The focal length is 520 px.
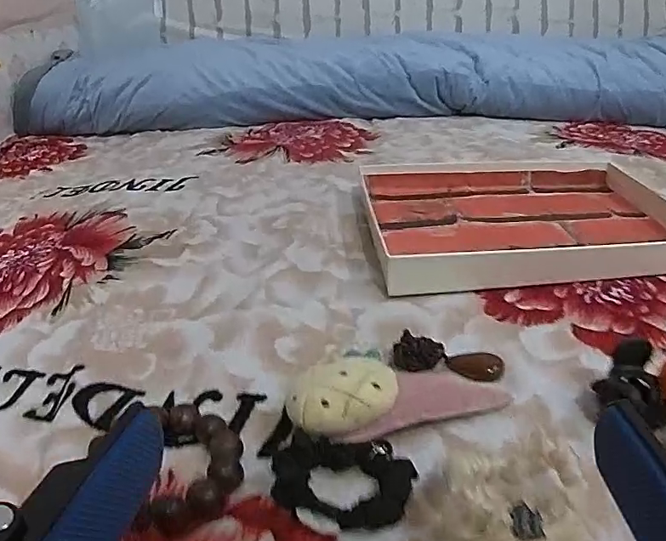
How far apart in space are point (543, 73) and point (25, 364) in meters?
0.988

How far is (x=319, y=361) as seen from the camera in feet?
1.152

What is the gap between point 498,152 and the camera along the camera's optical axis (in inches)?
29.88

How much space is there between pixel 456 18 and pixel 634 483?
4.644ft

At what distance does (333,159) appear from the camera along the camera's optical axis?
759mm

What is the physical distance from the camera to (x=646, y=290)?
0.405m

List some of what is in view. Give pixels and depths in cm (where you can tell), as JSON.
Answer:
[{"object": "cream scrunchie", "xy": [513, 511], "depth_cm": 20.6}, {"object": "floral blanket", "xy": [207, 264], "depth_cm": 47.9}, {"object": "wooden bead bracelet", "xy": [198, 460]}]

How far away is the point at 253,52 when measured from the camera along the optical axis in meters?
1.036

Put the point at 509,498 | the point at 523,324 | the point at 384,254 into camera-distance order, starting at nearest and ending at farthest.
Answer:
1. the point at 509,498
2. the point at 523,324
3. the point at 384,254

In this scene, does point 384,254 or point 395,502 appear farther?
point 384,254

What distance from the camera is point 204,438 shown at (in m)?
0.283

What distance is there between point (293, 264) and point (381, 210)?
14.6 cm

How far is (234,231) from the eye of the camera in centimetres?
54.2

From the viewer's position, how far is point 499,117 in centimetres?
97.0

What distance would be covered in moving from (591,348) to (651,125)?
0.827m

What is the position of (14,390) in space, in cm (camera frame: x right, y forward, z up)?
(-23.2, 32.3, -8.7)

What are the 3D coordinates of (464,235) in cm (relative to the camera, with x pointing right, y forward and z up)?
(12.9, 50.5, 3.5)

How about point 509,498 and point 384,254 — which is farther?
point 384,254
